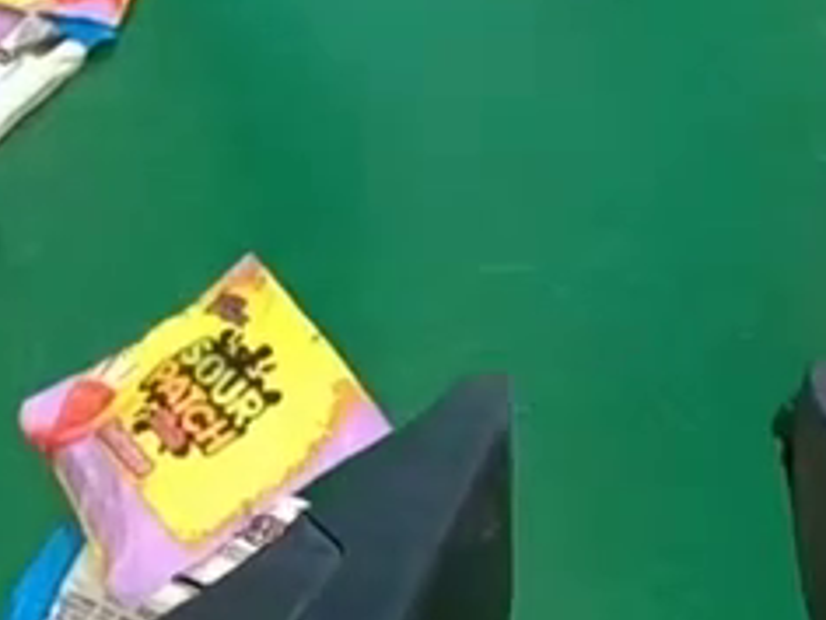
<question>the yellow packet at 222,411 how wide</question>
<answer>8.1cm.</answer>
<question>From this vantage point, how far off is the yellow packet at 222,411?</question>
<answer>31.9cm.</answer>
